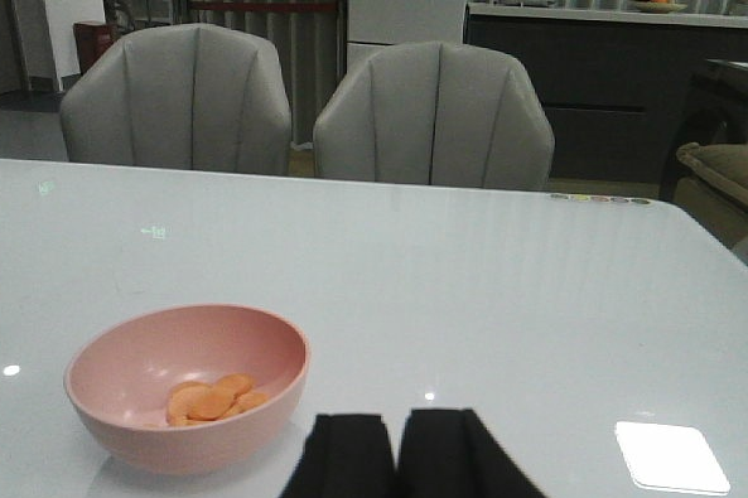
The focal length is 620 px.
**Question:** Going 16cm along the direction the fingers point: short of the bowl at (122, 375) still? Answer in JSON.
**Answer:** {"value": true}

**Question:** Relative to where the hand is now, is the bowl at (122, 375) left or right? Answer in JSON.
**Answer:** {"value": "left"}

